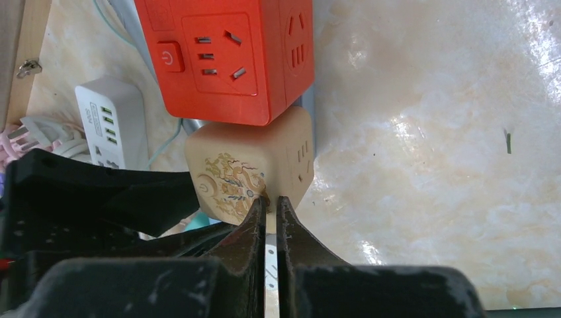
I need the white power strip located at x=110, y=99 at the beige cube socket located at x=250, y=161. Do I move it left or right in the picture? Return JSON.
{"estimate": "right"}

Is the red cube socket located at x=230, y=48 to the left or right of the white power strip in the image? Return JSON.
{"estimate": "right"}

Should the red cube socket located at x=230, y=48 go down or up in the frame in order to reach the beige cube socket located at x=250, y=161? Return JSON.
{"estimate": "down"}

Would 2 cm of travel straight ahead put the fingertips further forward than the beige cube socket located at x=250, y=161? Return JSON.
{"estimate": true}

